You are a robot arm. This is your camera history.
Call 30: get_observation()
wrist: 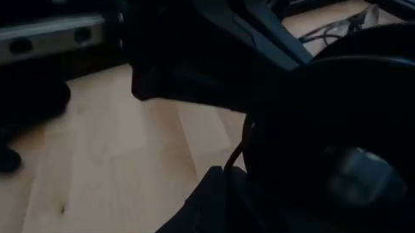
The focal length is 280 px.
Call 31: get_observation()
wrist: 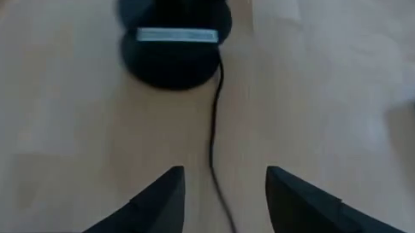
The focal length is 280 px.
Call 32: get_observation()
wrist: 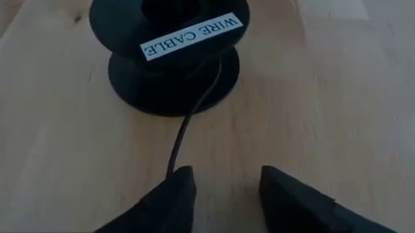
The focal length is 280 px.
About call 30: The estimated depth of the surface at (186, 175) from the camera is 27 cm.
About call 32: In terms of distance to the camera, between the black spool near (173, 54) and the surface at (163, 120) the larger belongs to the surface at (163, 120).
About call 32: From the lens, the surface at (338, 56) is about 15 cm away.
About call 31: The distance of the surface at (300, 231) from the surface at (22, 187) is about 13 cm.
